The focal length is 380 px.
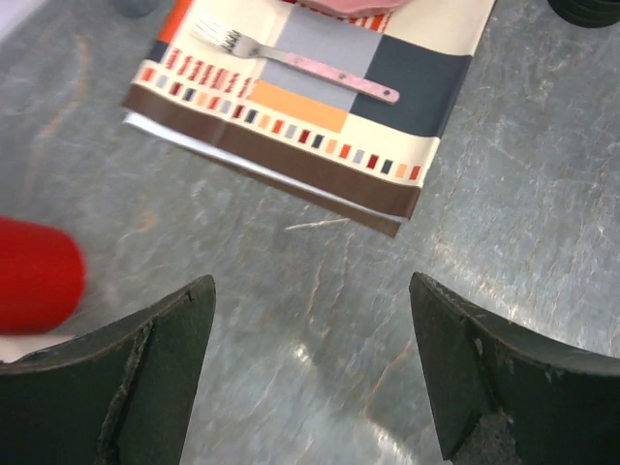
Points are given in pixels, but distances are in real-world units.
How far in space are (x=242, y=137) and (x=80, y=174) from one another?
0.167m

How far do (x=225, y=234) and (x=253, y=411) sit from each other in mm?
160

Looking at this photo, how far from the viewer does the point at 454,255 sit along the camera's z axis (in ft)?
1.129

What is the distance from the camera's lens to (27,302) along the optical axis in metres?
0.299

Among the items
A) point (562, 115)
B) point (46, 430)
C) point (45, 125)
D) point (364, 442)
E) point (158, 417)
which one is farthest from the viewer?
point (45, 125)

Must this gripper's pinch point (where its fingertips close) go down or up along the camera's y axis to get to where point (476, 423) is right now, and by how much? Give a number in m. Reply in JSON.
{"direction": "down", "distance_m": 0.026}

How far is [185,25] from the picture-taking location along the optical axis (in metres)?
0.383

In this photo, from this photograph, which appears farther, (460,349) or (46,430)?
(460,349)

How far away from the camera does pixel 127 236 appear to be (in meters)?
0.363

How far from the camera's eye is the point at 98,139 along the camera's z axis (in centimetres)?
38.0

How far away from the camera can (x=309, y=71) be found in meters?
0.369

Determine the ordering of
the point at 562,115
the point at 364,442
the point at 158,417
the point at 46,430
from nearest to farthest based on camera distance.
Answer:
the point at 46,430, the point at 158,417, the point at 364,442, the point at 562,115

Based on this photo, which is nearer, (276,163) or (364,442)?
(364,442)

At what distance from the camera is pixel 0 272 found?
0.270m

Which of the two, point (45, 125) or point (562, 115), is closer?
point (562, 115)

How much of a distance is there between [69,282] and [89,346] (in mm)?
314

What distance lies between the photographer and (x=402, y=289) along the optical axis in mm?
342

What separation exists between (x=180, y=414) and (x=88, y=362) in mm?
53

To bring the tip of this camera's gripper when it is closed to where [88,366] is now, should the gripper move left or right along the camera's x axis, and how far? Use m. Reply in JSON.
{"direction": "left", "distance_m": 0.038}

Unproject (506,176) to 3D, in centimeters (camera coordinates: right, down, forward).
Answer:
(17.8, -5.3, 35.2)

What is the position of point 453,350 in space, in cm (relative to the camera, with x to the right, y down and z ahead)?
(3.7, 3.1, 10.1)

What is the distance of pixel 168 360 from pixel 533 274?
13.11 inches

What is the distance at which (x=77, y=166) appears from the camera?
37.7 centimetres

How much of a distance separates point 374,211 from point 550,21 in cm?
26.3

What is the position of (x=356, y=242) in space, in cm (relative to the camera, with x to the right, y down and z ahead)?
(3.8, 0.8, 35.1)

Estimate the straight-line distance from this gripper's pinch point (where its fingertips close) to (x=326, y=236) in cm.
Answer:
20.5

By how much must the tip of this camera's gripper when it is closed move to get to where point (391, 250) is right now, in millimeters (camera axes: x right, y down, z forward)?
(71, -4, 198)
